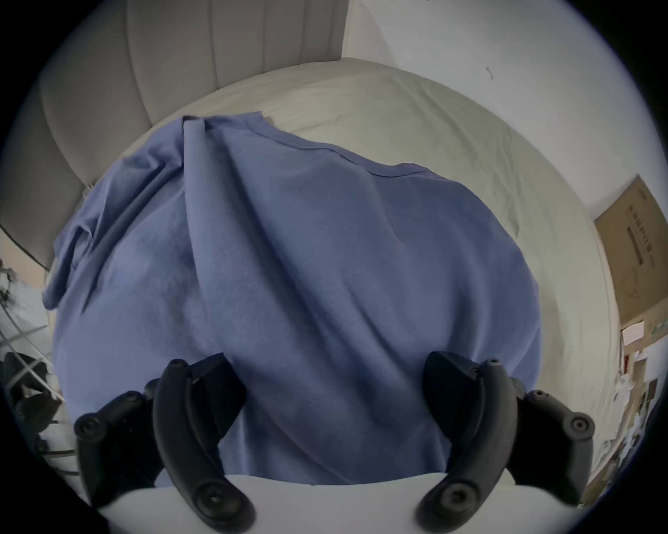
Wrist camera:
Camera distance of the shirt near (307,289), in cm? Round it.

~13cm

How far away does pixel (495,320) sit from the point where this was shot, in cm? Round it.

~13cm

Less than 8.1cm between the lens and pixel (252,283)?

No

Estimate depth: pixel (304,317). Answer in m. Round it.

~0.12m

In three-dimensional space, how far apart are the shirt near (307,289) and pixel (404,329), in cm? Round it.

~7cm

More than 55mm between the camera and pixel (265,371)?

Yes

